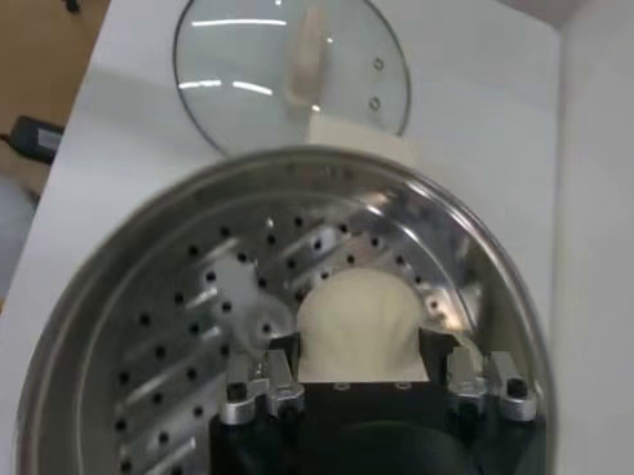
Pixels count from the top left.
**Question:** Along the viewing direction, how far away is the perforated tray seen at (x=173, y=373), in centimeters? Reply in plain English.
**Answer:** From the lens, the perforated tray seen at (x=173, y=373) is about 27.9 centimeters away.

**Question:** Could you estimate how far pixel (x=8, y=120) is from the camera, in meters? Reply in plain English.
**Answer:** Pixel (x=8, y=120) sits 1.099 meters from the camera.

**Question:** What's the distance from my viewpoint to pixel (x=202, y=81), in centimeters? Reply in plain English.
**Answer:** The depth of pixel (x=202, y=81) is 48.6 centimeters.

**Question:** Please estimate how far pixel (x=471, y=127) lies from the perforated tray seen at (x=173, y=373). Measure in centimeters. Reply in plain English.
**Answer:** The real-world distance between pixel (x=471, y=127) and the perforated tray seen at (x=173, y=373) is approximately 47.0 centimeters.

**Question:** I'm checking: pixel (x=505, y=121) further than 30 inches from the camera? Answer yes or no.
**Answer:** no

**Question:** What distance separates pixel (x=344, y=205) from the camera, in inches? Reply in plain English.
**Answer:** From where the picture was taken, pixel (x=344, y=205) is about 12.9 inches away.

